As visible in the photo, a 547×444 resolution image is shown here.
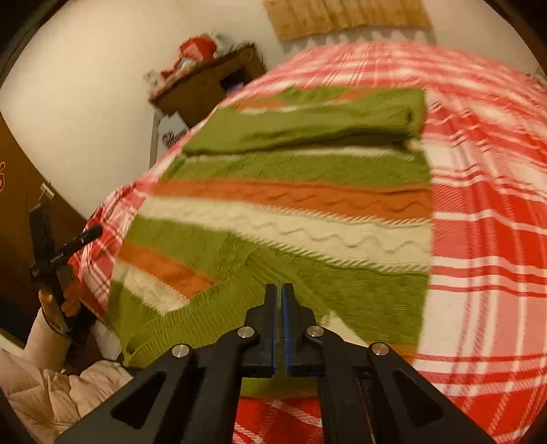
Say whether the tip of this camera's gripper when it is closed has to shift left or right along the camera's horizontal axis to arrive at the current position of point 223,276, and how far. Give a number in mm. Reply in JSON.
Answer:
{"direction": "left", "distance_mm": 47}

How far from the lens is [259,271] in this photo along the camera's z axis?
16.4 cm

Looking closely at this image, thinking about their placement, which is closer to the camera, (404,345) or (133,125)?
(404,345)

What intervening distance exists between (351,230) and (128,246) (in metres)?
0.344

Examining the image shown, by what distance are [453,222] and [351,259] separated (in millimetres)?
91

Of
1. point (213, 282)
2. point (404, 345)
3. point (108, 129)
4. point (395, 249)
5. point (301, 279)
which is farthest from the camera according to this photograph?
point (108, 129)

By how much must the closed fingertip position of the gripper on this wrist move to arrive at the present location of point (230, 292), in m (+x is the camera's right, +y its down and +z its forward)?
(-0.037, 0.010, 0.033)

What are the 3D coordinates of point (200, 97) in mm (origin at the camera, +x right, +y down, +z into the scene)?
(-599, -1112, 1352)

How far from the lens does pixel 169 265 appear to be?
0.223 m

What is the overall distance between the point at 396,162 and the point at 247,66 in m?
2.256

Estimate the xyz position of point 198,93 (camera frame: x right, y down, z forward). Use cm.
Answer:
(-61.3, -114.4, 132.3)

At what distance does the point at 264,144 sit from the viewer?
25.7 cm

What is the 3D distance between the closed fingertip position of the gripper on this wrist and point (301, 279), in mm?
26

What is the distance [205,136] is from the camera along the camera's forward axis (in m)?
0.351

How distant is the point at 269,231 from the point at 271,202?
1.36 inches

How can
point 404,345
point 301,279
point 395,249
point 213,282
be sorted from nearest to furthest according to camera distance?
point 404,345 < point 395,249 < point 301,279 < point 213,282

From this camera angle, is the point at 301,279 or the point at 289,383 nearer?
the point at 289,383

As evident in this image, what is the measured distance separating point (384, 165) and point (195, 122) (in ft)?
6.130

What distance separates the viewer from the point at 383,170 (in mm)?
167

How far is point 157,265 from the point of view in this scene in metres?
0.237

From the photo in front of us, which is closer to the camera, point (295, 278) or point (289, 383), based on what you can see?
point (289, 383)

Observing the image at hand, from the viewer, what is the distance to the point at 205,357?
0.220 feet

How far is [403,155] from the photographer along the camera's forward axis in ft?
0.547

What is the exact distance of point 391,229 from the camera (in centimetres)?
13.5

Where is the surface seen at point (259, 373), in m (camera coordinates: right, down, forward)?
(-0.006, 0.051, 0.066)

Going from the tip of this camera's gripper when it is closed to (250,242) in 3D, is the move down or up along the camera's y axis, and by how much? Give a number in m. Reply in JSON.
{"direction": "up", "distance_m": 0.030}

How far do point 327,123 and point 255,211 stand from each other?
13.8 cm
